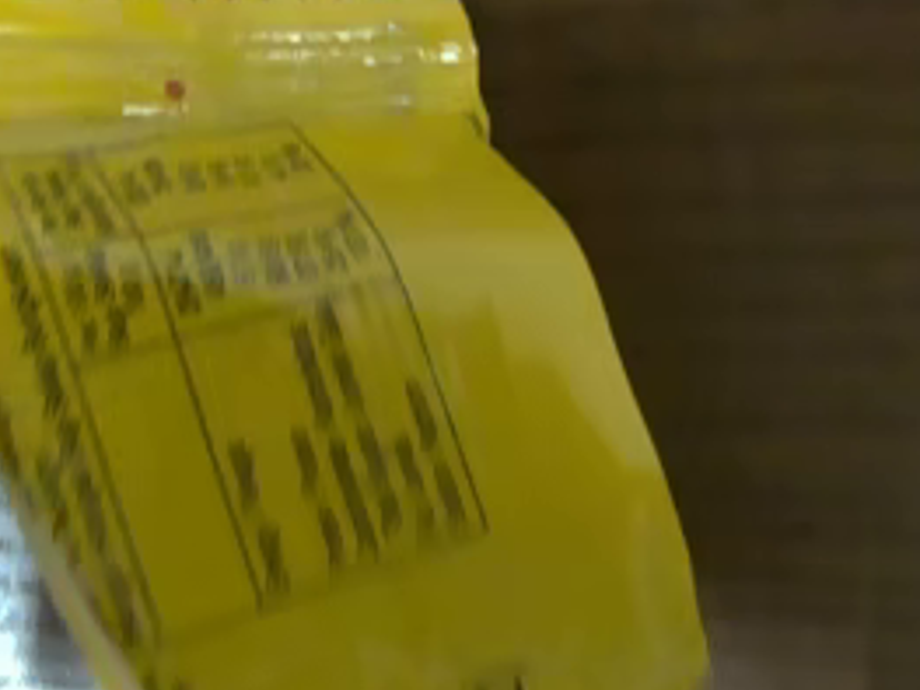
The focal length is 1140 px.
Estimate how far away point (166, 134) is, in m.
0.079
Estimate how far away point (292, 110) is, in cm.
8.4
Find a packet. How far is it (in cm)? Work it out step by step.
Pixel: (232, 288)
Edges: (54, 597), (606, 338)
Size in pixels = √((606 - 54)² + (597 - 338)²) = 610 px
Real size ≈ 4.2 cm
Depth = focal length · real size / size in pixels = 1140 · 4.2 / 610 = 7.8 cm
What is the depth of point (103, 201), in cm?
7.3
